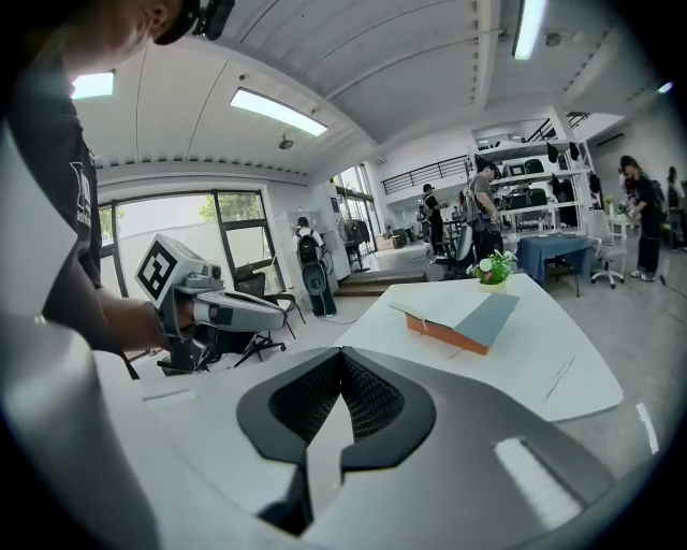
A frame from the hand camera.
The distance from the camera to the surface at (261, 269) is 306cm.
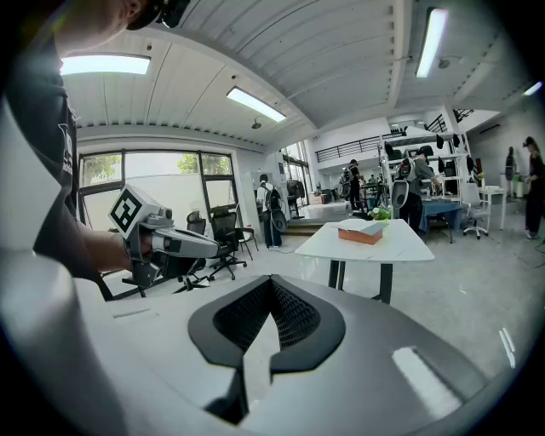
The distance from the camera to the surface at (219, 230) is 226cm.
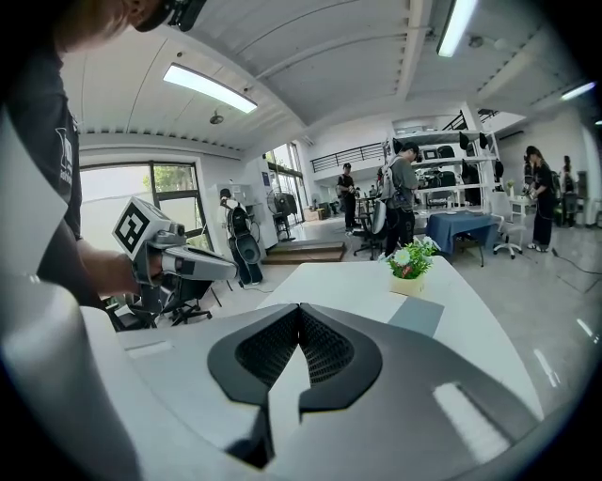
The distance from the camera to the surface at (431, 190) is 158cm.
